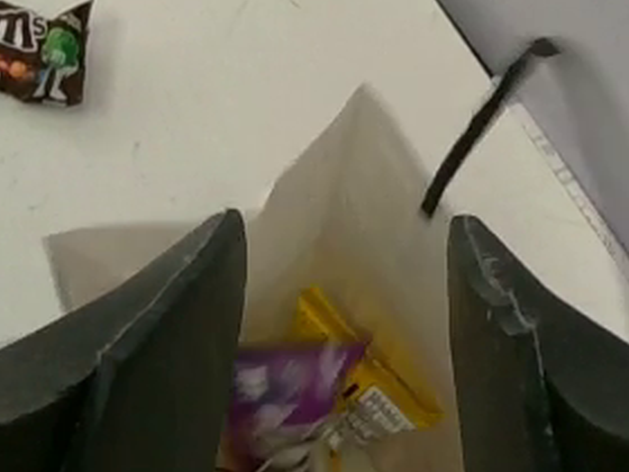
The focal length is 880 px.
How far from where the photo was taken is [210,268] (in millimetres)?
124

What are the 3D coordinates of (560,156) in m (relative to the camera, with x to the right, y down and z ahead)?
(0.141, -0.046, 0.494)

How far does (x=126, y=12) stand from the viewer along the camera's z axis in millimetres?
502

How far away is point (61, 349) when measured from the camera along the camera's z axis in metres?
0.092

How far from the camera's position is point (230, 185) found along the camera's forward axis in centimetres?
46.1

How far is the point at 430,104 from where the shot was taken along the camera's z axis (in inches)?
19.50

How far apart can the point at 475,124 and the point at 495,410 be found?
402mm

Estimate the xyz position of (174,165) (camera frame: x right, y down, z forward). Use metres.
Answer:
(-0.072, -0.038, 0.463)

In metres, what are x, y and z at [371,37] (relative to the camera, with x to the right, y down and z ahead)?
(0.034, -0.118, 0.512)

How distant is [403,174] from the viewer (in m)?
0.233

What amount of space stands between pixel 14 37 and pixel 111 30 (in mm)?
58

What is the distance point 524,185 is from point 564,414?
16.63 inches

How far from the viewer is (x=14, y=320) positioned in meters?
0.420

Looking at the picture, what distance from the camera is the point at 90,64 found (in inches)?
19.11

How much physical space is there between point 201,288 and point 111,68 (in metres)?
0.392

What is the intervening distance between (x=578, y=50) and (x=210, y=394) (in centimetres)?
37.1

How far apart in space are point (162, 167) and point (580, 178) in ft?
0.752

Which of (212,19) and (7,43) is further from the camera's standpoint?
(212,19)

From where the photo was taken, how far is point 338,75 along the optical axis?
0.497 m
